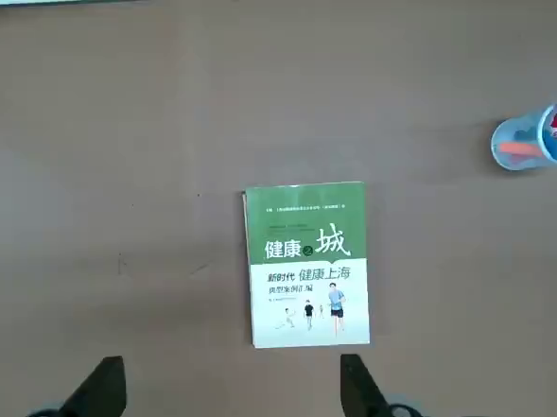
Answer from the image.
What distance is the book at (305,229) from the robot's fingertips?
A: 27.2 centimeters B: 39.4 centimeters C: 18.8 centimeters
B: 39.4 centimeters

